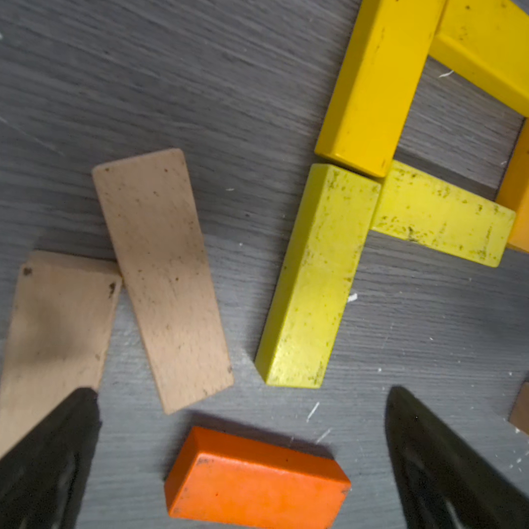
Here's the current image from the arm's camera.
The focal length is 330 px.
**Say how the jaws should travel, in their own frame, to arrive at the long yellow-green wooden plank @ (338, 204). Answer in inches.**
right: 1.7 / up: 1.3 / forward: 2.3

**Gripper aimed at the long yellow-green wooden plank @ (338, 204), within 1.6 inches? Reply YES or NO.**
NO.

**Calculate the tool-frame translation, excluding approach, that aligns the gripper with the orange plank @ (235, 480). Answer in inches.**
right: 0.1 / down: 2.6

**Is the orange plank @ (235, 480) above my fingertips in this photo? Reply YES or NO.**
NO.

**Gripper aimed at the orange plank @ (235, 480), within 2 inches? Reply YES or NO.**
NO.

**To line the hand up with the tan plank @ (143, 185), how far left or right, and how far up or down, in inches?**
left: 1.1 / up: 2.0

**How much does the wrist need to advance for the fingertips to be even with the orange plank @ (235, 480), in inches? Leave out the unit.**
0.6

